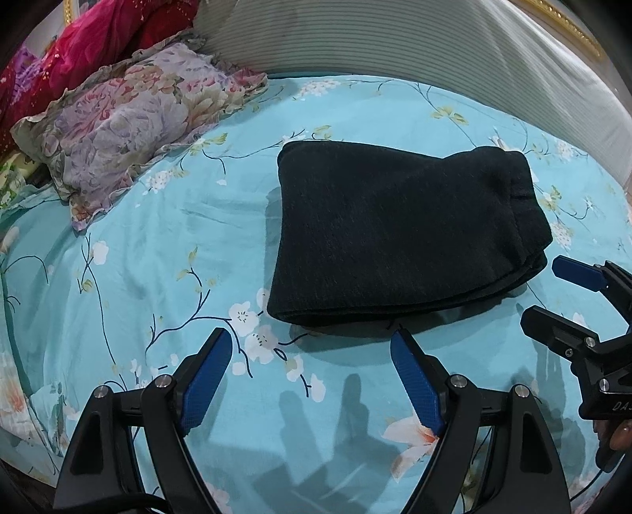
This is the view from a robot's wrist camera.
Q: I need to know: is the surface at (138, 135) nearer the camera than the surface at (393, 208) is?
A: No
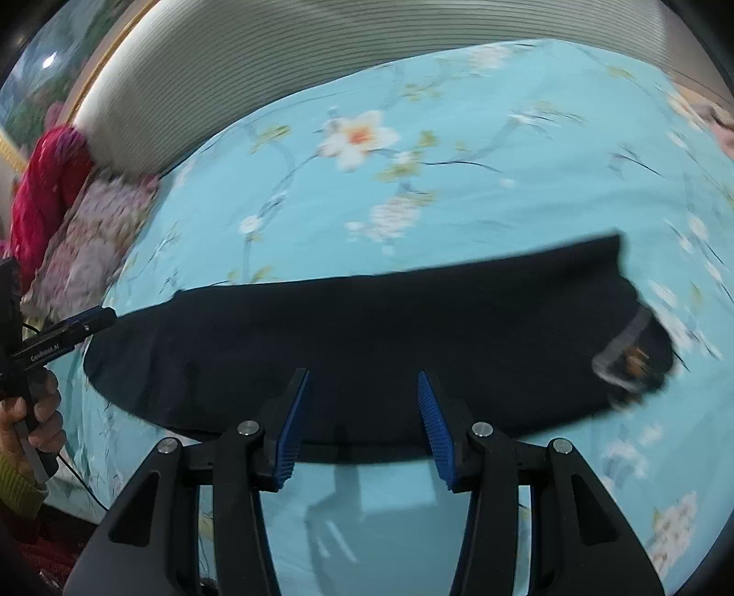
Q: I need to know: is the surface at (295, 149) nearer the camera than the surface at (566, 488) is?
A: No
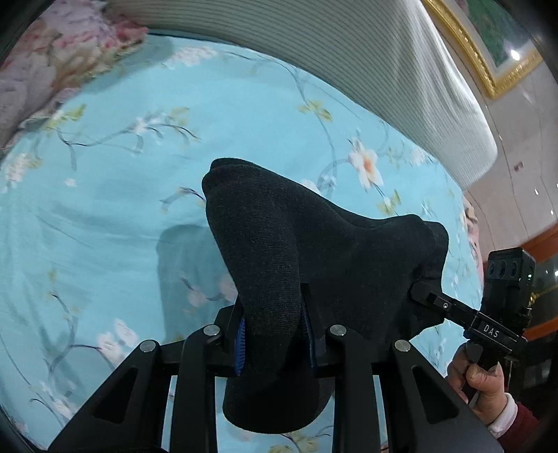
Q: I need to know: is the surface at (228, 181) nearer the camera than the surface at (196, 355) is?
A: No
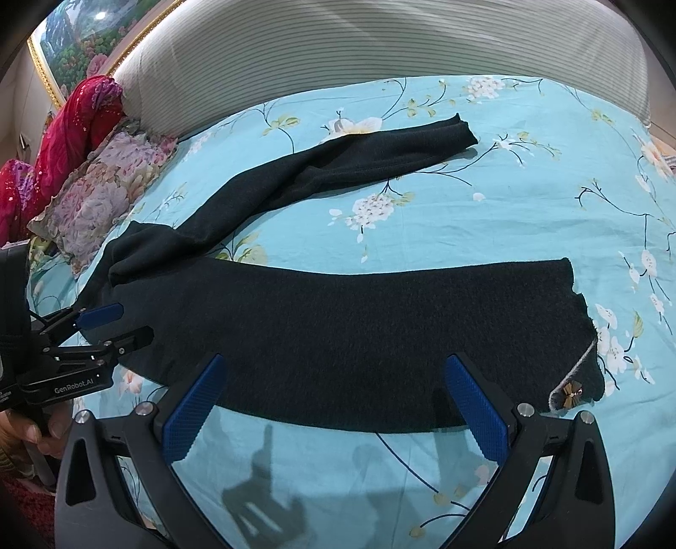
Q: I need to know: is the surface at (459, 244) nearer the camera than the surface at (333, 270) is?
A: Yes
